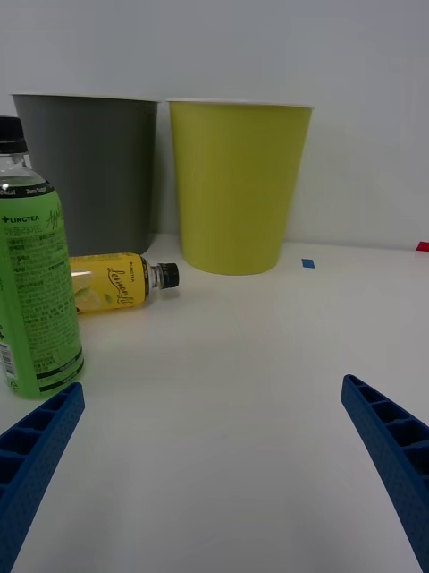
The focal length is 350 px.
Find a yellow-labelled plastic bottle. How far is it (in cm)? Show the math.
Location: (94, 283)
Opposite edges: (122, 253), (128, 307)
Apparent size = √((128 - 122)² + (307 - 253)²) = 54 px
Real size ≈ 6.2 cm
Depth = focal length · real size / apparent size = 350 · 6.2 / 54 = 40.2 cm
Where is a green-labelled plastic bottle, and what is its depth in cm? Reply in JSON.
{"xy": [39, 331], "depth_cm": 25.9}
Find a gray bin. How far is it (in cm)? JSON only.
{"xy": [102, 166], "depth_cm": 46.8}
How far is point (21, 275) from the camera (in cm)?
23.4
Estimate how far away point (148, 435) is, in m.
0.262
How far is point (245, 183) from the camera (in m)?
0.454
